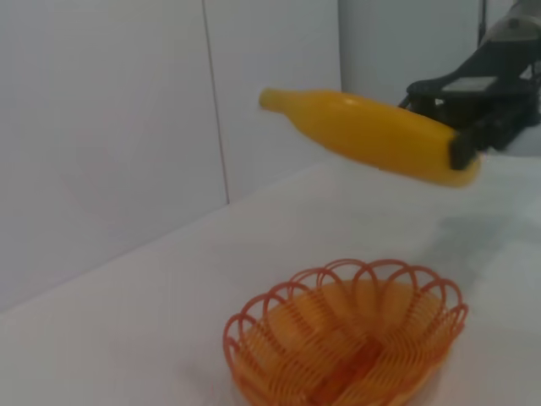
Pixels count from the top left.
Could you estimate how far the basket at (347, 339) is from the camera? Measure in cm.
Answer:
35.4 centimeters
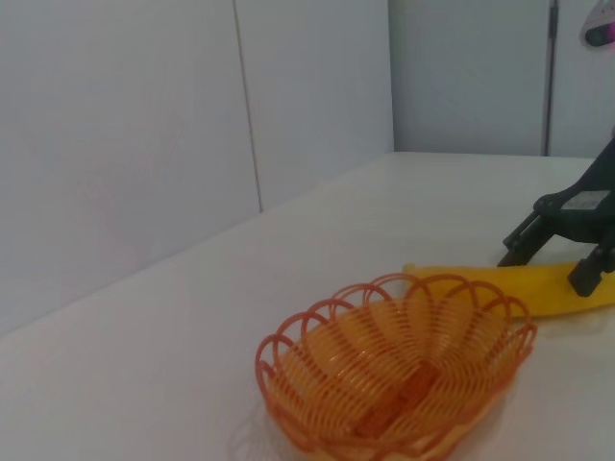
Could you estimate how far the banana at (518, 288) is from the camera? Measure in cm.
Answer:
41.1 centimeters
